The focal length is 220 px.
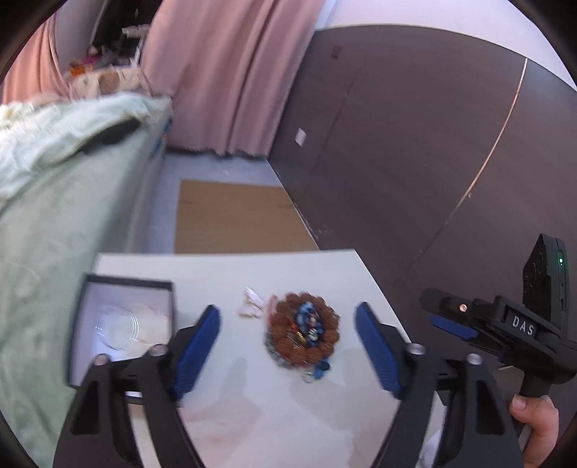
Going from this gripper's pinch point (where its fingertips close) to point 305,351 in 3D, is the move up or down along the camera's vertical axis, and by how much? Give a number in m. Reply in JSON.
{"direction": "down", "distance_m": 0.082}

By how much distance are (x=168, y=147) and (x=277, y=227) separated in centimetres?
119.6

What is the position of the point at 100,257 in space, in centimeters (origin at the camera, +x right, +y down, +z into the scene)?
(-26.6, 1.6, 23.0)

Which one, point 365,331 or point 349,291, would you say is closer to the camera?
point 365,331

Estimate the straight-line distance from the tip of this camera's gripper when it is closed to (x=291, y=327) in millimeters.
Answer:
131

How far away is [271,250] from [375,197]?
1.697 feet

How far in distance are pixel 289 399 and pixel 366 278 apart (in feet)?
0.834

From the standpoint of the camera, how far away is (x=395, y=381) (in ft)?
0.205

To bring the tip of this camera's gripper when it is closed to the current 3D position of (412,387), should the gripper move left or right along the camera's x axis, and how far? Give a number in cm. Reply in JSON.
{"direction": "right", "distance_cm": 4.0}

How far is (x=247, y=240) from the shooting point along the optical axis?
1.025m

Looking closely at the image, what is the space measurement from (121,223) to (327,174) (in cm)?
93.8

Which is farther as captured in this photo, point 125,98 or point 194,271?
point 125,98

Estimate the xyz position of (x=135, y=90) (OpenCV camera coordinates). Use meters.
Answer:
(-1.039, -1.060, 0.939)

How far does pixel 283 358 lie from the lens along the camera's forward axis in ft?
0.744

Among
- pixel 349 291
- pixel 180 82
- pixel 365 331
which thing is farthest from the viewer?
pixel 180 82

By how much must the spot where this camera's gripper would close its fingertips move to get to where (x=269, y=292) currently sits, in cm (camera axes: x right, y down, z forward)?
(-2.5, 2.8, 17.1)

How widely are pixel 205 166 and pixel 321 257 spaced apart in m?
1.329

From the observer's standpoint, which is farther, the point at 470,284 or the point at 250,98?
the point at 250,98

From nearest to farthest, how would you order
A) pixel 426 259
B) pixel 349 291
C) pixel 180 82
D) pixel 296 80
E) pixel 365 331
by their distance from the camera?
pixel 365 331, pixel 349 291, pixel 426 259, pixel 180 82, pixel 296 80

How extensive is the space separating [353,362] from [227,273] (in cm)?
21.1

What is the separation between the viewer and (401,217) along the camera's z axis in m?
0.701

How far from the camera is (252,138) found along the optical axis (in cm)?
151.0

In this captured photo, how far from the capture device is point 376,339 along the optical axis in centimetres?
8.6

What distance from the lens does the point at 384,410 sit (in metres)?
0.210

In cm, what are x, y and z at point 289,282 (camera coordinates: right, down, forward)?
(0.1, 5.3, 32.4)

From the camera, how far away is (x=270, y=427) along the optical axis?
0.560 feet

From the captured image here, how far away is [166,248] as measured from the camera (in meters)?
0.831
